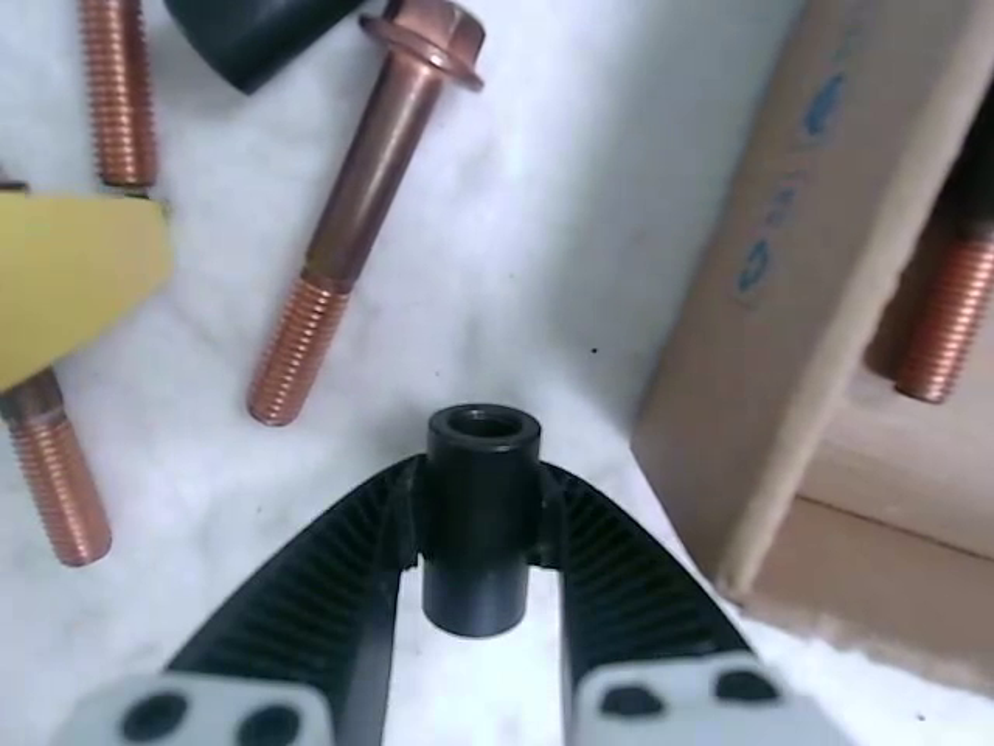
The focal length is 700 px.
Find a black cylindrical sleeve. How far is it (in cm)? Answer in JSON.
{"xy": [477, 546], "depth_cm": 12.0}
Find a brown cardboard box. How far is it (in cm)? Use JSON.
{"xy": [808, 280], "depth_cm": 9.0}
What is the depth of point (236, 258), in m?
0.13
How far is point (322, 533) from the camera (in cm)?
10.7
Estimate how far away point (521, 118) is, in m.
0.12
